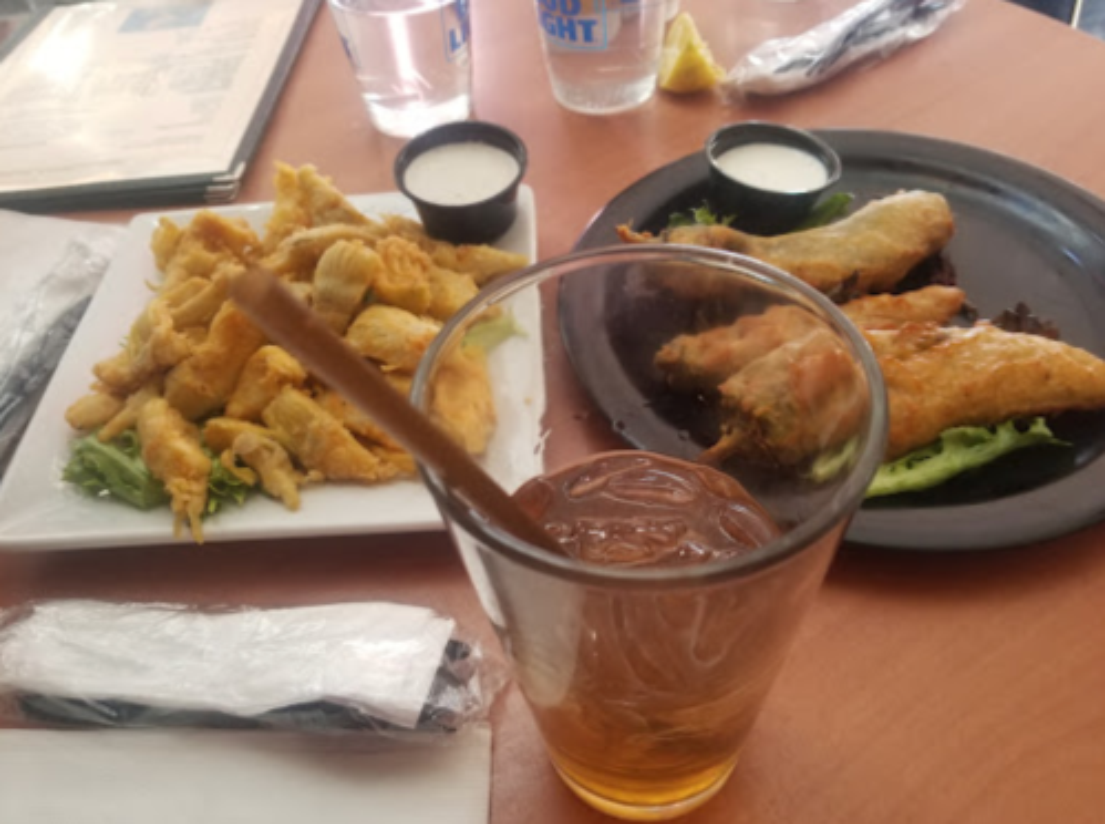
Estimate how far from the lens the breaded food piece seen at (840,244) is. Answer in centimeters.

59.7 centimeters

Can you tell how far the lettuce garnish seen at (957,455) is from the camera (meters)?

0.508 meters

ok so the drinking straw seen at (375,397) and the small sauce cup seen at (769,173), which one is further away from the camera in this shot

The small sauce cup

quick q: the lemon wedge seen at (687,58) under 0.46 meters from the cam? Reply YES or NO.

NO

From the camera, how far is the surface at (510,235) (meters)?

0.639 meters

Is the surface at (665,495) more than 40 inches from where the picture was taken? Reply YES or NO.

NO

